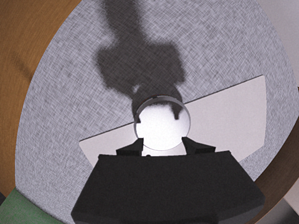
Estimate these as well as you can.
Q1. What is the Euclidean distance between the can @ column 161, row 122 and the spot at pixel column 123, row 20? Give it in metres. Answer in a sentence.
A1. I'd say 0.170 metres.

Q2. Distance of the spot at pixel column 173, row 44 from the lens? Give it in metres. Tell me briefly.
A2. Estimated at 0.186 metres.

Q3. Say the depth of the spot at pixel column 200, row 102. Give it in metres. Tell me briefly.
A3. Somewhere near 0.213 metres.

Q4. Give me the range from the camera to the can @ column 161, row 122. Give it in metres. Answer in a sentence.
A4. That's 0.179 metres.

